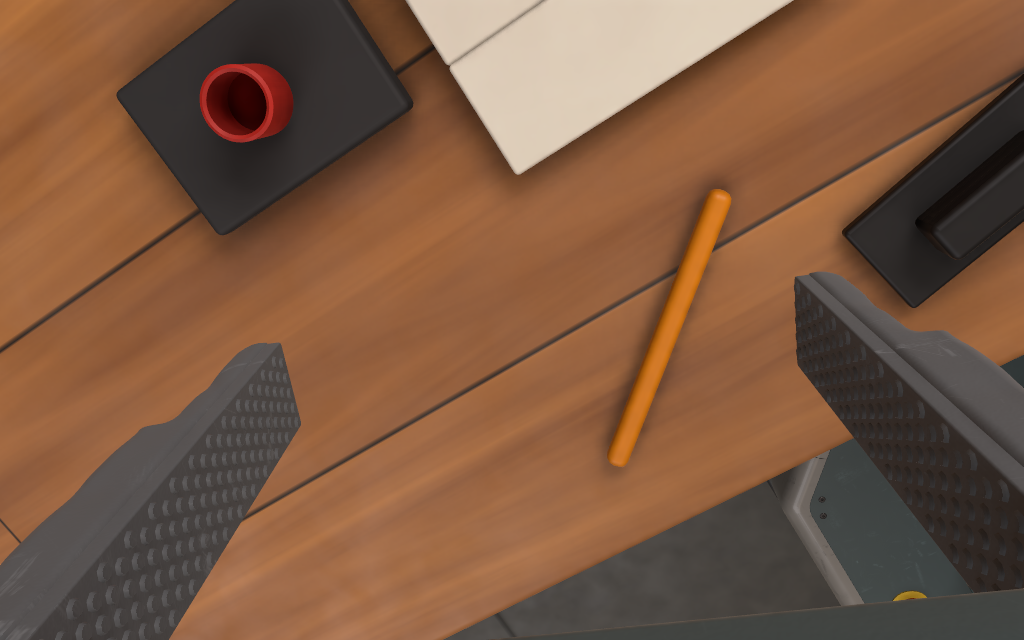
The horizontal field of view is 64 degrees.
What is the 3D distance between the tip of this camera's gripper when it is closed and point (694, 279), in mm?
147

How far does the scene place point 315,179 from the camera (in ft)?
1.133

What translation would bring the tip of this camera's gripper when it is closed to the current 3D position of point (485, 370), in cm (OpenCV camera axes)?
(-1.8, 1.4, 15.8)

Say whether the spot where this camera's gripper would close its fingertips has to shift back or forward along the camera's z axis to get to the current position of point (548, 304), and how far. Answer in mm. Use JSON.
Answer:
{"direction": "forward", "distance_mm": 146}

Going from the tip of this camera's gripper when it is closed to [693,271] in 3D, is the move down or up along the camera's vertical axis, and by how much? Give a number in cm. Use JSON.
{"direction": "up", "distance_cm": 2.8}

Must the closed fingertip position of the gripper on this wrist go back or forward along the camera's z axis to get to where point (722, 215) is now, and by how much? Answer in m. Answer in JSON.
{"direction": "forward", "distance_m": 0.118}

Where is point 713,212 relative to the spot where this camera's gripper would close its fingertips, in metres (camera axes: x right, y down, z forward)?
(0.074, -0.051, 0.118)

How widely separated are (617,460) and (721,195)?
0.124 metres

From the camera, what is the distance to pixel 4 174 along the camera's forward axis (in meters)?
0.356

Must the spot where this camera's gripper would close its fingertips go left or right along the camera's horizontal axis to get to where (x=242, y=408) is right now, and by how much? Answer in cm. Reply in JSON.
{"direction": "left", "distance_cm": 6.6}

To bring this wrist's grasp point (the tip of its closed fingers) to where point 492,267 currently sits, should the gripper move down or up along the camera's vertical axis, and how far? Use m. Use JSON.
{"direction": "up", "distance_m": 0.031}

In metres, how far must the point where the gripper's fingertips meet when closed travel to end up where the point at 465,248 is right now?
0.149

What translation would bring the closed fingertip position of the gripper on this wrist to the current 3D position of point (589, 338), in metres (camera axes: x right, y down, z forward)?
(0.027, 0.000, 0.149)

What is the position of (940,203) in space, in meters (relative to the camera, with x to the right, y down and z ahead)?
(0.165, -0.045, 0.314)

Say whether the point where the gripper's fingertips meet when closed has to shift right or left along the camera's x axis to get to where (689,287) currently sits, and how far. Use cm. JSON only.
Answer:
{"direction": "right", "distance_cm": 6.7}

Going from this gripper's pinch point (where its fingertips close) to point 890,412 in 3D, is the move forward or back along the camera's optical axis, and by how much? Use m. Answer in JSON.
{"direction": "back", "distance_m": 0.063}

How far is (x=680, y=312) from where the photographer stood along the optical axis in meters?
0.340

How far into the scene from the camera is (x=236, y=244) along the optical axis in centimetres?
35.7
